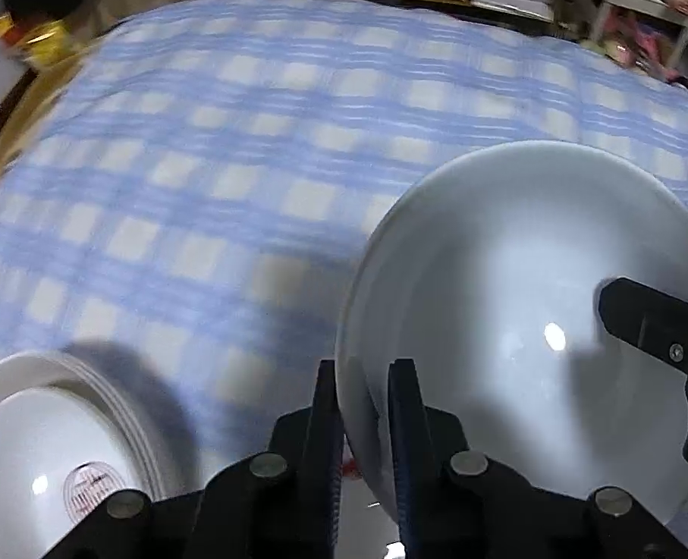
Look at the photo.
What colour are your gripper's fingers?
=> Black
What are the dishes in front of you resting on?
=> A checked cloth
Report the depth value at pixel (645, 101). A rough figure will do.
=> 31 cm
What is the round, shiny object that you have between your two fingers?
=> It's a bowl, held by its rim.
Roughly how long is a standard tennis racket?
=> A standard adult tennis racket is about 69 centimetres (27 inches) long.
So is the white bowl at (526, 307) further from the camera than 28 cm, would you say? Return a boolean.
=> false
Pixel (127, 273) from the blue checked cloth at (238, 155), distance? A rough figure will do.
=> 11 cm
